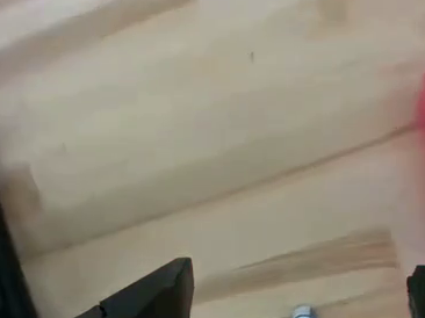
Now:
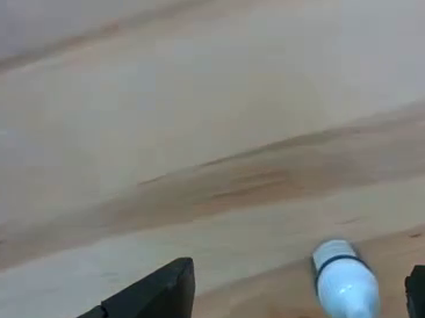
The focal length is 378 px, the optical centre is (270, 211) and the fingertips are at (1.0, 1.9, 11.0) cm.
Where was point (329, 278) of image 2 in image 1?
out of view
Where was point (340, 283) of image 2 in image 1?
out of view
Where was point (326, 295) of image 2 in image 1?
out of view
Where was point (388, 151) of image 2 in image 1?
[329, 260]
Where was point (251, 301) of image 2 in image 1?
out of view
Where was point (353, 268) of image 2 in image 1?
out of view
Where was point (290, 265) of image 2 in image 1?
out of view
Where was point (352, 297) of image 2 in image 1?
out of view
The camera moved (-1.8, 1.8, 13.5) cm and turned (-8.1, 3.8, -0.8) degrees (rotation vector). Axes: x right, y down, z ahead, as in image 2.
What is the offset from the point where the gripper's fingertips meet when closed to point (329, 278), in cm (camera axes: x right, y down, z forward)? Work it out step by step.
Match in image 1: out of view, so can't triangulate
Depth ≈ 10.6 cm
Right of the camera = (x - centre x) * depth / focal length = (329 - 270) * 10.6 / 378 = 1.7 cm
Down from the camera = (y - centre y) * depth / focal length = (278 - 211) * 10.6 / 378 = 1.9 cm
From the fingertips = (right, down, depth) - fingertips = (1.7, 1.9, 10.6) - (1.0, 1.9, 11.0) = (0.7, 0.0, -0.4) cm
Would closing now pinch that exact spot? yes
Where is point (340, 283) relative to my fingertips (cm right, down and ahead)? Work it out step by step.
Match in image 1: out of view, so can't triangulate
Depth ≈ 10.2 cm
Right of the camera = (x - centre x) * depth / focal length = (340 - 270) * 10.2 / 378 = 1.9 cm
Down from the camera = (y - centre y) * depth / focal length = (283 - 211) * 10.2 / 378 = 1.9 cm
From the fingertips = (right, down, depth) - fingertips = (1.9, 1.9, 10.2) - (1.0, 1.9, 11.0) = (0.9, 0.0, -0.8) cm
Would closing now pinch that exact spot? yes
